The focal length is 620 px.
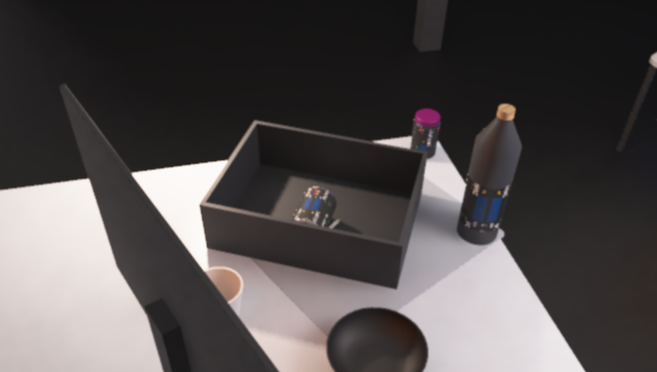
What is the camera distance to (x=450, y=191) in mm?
1422

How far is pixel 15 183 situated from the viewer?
252.2cm

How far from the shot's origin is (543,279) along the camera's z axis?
2.16m

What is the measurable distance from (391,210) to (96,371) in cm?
67.3

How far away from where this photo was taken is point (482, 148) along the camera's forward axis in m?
1.15

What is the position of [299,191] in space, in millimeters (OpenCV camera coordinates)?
(-64, 13, 1407)

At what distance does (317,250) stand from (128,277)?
34.8cm

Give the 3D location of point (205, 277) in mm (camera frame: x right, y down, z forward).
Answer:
(-119, 89, 599)

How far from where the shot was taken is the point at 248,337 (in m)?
0.55

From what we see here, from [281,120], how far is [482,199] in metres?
1.80

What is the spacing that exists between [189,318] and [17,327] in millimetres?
563

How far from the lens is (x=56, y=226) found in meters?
1.32

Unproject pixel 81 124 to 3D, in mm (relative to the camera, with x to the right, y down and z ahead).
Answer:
(-325, -81, 829)

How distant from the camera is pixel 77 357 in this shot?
1067 millimetres

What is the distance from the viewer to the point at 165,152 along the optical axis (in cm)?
269.6

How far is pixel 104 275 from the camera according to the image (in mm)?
1212
